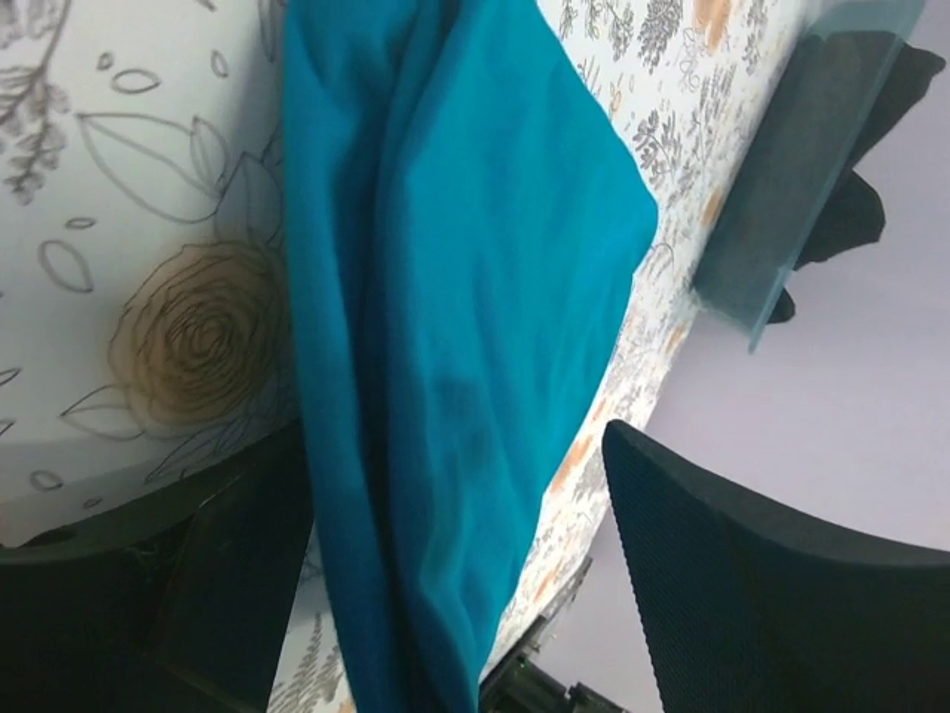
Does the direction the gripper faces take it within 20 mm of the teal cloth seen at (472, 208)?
No
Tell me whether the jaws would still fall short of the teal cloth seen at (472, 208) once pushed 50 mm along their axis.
No
